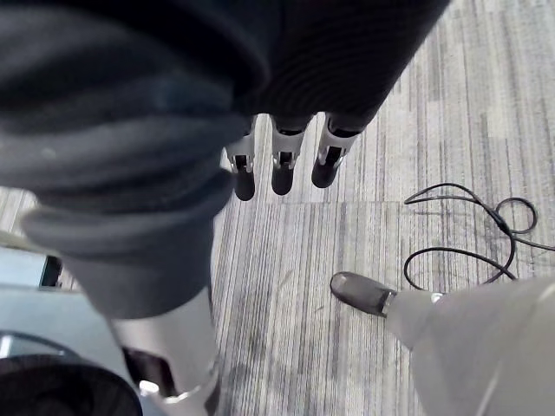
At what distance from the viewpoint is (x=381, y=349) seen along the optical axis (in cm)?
51.2

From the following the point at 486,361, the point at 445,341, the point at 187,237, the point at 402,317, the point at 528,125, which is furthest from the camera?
the point at 528,125

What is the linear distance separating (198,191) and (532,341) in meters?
0.197

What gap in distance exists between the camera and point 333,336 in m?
0.546

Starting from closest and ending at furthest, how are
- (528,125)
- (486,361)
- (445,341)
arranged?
(486,361) → (445,341) → (528,125)

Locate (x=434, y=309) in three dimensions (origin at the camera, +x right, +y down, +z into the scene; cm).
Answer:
(17.4, 9.7, 27.7)

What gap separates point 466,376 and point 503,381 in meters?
0.039

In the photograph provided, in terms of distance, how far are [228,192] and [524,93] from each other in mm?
764

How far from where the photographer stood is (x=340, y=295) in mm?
556

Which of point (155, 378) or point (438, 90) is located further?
point (438, 90)

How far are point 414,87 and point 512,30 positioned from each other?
24.3cm

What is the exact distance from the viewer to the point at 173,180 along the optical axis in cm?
5.5

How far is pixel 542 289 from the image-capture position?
0.154 meters

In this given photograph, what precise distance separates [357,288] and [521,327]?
1.297 ft

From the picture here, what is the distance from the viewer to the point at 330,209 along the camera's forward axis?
620 mm

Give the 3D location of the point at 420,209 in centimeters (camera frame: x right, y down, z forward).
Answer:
(31.9, -1.9, 55.5)

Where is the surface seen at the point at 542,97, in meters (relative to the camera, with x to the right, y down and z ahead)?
(0.561, -0.248, 0.524)

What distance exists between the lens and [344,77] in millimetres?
68

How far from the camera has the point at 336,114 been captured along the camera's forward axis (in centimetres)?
9.0

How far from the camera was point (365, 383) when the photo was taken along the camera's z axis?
506 millimetres

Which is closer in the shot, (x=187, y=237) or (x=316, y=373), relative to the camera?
(x=187, y=237)

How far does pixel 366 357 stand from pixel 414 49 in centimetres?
57.1

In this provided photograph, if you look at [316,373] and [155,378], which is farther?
[316,373]
